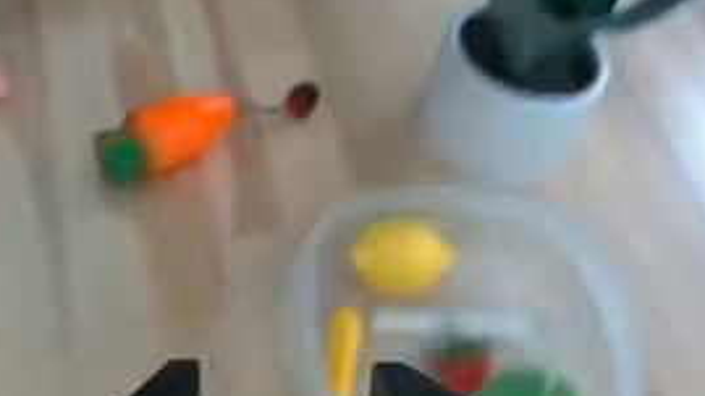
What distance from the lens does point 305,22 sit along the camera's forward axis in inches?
24.14

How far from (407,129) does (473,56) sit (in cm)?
6.5

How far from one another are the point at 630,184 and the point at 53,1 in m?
0.404

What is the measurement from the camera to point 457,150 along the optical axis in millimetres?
544

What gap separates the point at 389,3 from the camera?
64.2 centimetres

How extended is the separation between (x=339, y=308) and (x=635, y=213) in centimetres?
21.0

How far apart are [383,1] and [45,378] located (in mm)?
370

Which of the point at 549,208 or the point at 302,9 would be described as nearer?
the point at 549,208

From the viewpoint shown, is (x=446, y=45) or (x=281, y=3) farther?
(x=281, y=3)

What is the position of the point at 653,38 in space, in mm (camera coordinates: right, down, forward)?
(216, -116, 670)

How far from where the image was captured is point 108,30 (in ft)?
1.887

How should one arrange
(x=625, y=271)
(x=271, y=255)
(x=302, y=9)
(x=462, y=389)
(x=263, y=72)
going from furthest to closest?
(x=302, y=9)
(x=263, y=72)
(x=625, y=271)
(x=271, y=255)
(x=462, y=389)

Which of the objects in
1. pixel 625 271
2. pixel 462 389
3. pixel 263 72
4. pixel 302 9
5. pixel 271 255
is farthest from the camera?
pixel 302 9

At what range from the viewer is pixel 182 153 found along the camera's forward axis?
1.632 ft

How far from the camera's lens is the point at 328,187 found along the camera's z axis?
1.732ft

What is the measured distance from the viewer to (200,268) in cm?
47.4

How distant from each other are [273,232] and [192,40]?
165mm

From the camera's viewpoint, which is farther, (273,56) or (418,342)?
(273,56)

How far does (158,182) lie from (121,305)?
0.289 ft

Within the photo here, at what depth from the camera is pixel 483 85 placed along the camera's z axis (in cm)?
50.2

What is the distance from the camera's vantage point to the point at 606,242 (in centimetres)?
54.3

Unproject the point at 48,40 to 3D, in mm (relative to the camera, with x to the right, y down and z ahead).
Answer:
(-205, -106, 558)

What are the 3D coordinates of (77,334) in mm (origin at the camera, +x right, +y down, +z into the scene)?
(-147, 72, 435)
